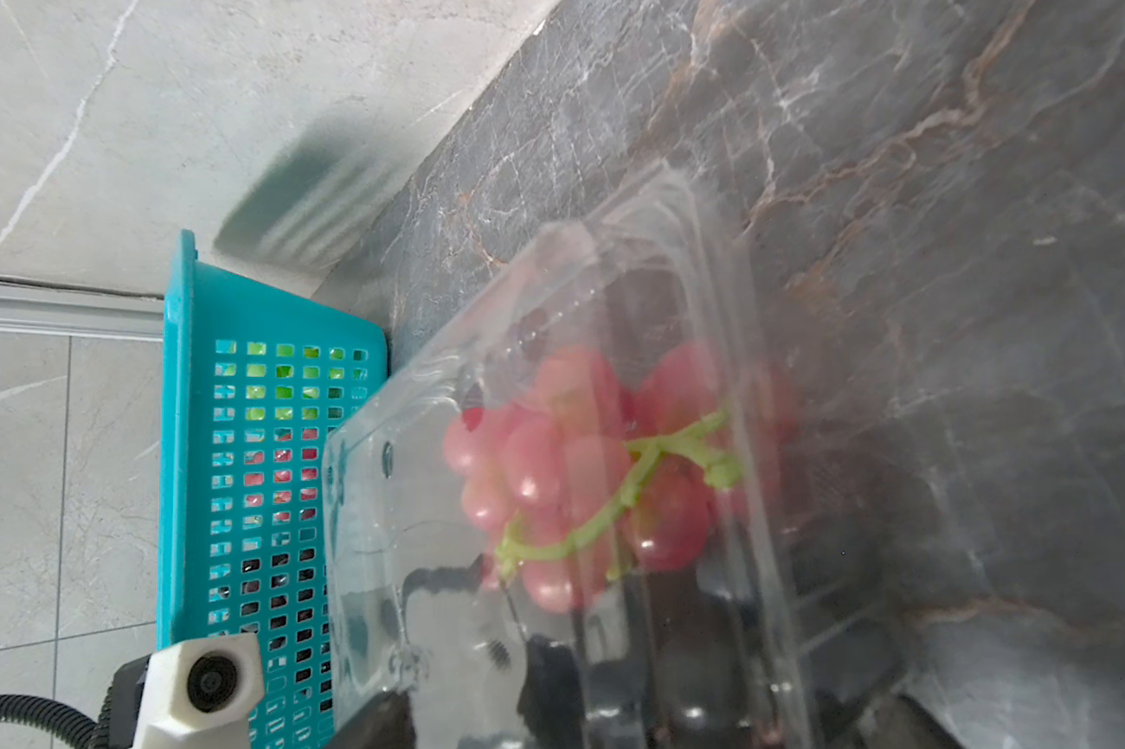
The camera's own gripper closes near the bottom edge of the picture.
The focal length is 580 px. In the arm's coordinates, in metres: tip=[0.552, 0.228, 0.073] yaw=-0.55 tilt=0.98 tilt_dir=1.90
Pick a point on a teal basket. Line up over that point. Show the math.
Teal basket: at (273, 361)
Spot straight below the gripper: (840, 649)
Error right in the image ~ -0.287 m
Error up in the image ~ 0.083 m
Image right, in the arm's axes = (cos(yaw), sin(yaw)) = (cos(-0.55), sin(-0.55)) = (0.853, -0.523)
Image up, in the arm's axes = (-sin(yaw), cos(yaw)) = (0.523, 0.853)
Move = error right * image right + error up * image up = -0.287 * (0.853, -0.523) + 0.083 * (0.523, 0.853) = (-0.201, 0.221) m
Goal = tip + move = (0.552, 0.228) + (-0.201, 0.221) = (0.351, 0.449) m
Distance to move = sqrt((-0.201)**2 + 0.221**2) = 0.299 m
Lined up already (within 0.02 m)? 0.299 >= 0.02, so no
